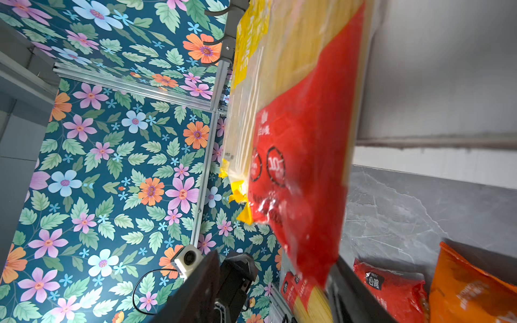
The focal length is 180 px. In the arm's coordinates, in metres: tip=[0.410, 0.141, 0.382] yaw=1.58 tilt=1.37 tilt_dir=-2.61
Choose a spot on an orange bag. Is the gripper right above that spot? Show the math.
Orange bag: at (469, 296)
Where the gripper would land: right of the picture
Offset right in the picture ~ -0.072 m
Offset up in the picture ~ -0.027 m
Picture right, in the arm's axes = (cos(yaw), sin(yaw)) = (cos(1.58), sin(1.58)) = (-0.009, 1.000)
Picture up, in the arm's axes = (-sin(yaw), cos(yaw)) = (-1.000, -0.009)
Move = offset right * picture right + offset up * picture up = -0.072 * (-0.009, 1.000) + (-0.027) * (-1.000, -0.009) = (0.028, -0.072) m
Target = tip + move = (0.410, 0.141) + (0.028, -0.072) = (0.438, 0.069) m
Length of the move = sqrt(0.028**2 + (-0.072)**2) = 0.077 m
Lined up (within 0.02 m)? 0.077 >= 0.02, so no
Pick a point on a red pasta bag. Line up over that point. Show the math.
Red pasta bag: at (395, 287)
Where the gripper would land: right of the picture
Offset right in the picture ~ -0.176 m
Offset up in the picture ~ -0.021 m
Picture right, in the arm's axes = (cos(yaw), sin(yaw)) = (cos(1.58), sin(1.58)) = (-0.009, 1.000)
Picture up, in the arm's axes = (-sin(yaw), cos(yaw)) = (-1.000, -0.009)
Move = offset right * picture right + offset up * picture up = -0.176 * (-0.009, 1.000) + (-0.021) * (-1.000, -0.009) = (0.023, -0.176) m
Target = tip + move = (0.410, 0.141) + (0.023, -0.176) = (0.433, -0.035) m
Length of the move = sqrt(0.023**2 + (-0.176)**2) = 0.177 m
Already lined up (within 0.02 m)? 0.177 >= 0.02, so no
